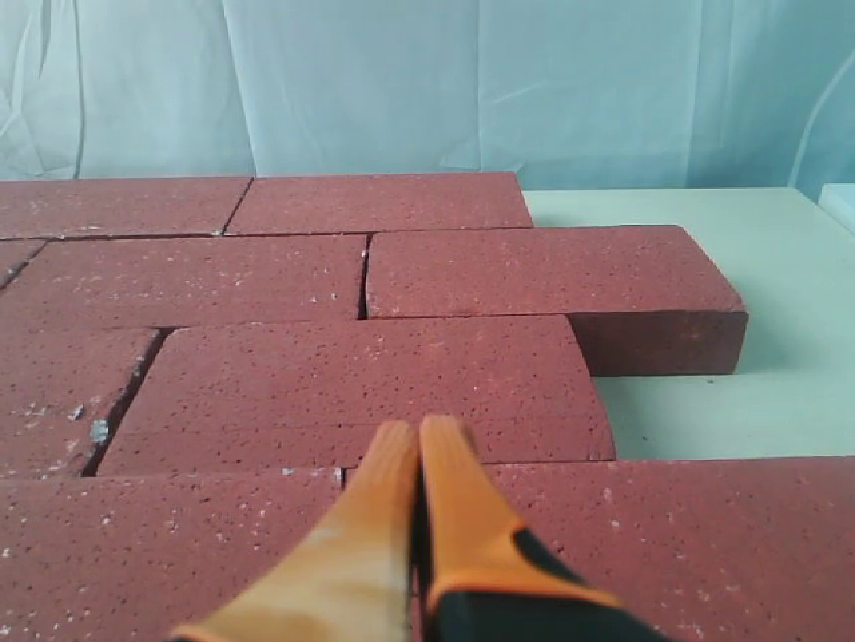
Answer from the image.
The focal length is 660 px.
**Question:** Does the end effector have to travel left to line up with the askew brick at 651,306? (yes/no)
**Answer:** No.

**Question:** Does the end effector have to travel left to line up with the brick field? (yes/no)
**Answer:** Yes.

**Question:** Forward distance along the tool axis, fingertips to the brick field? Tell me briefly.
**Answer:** 9.8in forward.

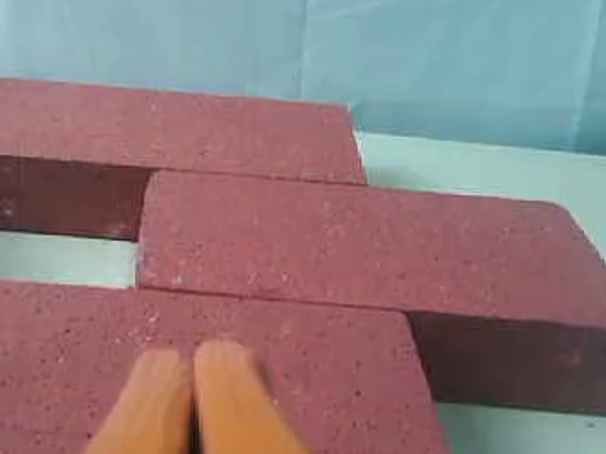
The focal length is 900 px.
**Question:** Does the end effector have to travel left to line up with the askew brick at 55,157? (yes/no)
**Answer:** Yes.

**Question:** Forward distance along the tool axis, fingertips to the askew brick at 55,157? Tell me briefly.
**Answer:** 15.1in forward.

